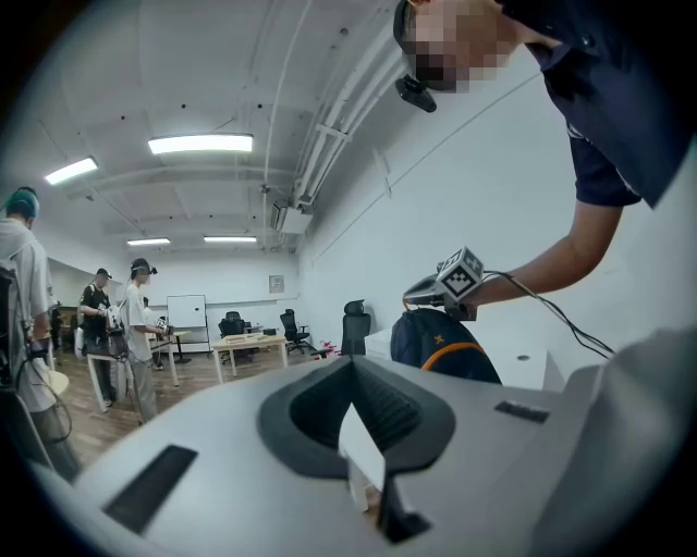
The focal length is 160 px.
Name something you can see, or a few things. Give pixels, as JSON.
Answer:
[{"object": "backpack", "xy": [442, 349]}]

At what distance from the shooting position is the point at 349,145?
6.618 ft

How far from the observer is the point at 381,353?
1.159m

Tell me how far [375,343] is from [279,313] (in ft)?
14.260

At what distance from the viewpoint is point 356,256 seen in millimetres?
2002

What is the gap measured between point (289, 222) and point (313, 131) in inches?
70.78

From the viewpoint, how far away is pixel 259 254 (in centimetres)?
470.3

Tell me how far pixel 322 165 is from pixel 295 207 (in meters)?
1.128

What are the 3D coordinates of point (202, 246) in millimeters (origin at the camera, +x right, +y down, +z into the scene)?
(-4232, -894, 3742)

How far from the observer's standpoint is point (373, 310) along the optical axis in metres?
1.749

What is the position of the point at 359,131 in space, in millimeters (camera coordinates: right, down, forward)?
(140, -1966, 1766)

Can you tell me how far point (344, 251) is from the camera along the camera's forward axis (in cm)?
227.3

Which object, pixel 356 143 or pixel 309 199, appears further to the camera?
pixel 309 199

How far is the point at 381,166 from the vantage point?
1448 mm

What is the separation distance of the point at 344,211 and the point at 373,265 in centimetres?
100.9

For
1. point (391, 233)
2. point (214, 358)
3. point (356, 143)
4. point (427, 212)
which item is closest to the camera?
point (427, 212)

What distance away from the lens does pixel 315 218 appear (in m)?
3.437

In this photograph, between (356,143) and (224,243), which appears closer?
(356,143)
